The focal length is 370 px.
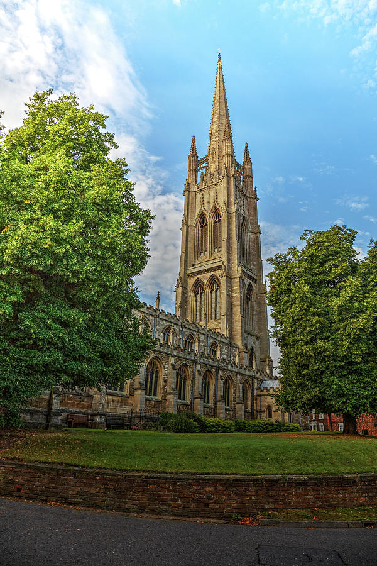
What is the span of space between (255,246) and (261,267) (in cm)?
442

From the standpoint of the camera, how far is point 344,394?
63.6 feet

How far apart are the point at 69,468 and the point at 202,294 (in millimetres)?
53347

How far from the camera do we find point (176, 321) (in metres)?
48.4

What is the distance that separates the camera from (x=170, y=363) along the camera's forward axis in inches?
1305

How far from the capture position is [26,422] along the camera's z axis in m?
18.1

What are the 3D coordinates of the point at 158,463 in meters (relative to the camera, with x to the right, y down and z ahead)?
(-0.80, 4.75, 9.63)

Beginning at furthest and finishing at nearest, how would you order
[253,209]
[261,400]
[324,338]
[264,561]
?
1. [253,209]
2. [261,400]
3. [324,338]
4. [264,561]

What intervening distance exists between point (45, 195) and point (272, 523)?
11.9 metres

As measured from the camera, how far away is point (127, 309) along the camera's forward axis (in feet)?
53.4

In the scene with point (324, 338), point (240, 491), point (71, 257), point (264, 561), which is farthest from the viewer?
point (324, 338)

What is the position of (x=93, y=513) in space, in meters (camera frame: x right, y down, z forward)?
(-2.04, 4.94, 7.86)

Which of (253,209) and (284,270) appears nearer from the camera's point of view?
(284,270)

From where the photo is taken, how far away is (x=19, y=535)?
6.13m

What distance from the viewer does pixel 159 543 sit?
20.5 feet

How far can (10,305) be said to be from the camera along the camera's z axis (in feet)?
38.0

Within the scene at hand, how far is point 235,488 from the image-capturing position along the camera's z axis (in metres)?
8.29

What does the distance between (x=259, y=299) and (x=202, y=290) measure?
1041 centimetres

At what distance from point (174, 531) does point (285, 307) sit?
17.2 meters

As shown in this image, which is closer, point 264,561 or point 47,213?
point 264,561

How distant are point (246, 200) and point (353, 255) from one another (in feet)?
169

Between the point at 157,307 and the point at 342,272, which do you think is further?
the point at 157,307

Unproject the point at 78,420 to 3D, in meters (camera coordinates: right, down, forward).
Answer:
(-7.53, 9.43, 25.16)
